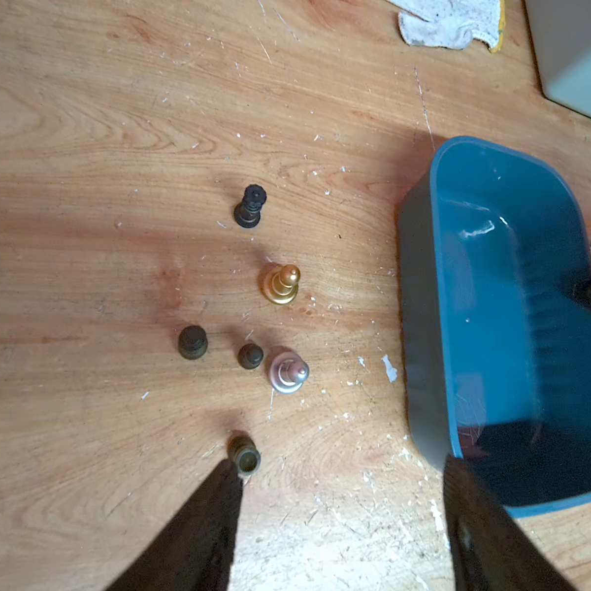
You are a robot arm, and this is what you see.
What is the forward (approach-axis) distance from the jaw tips to the gold pawn near (280, 281)?
Options: 9.0 inches | 5.4 inches
Answer: 5.4 inches
Tell me whether the gold pawn near (280, 281) is left or right of the end effector.
Options: left | right
Answer: left
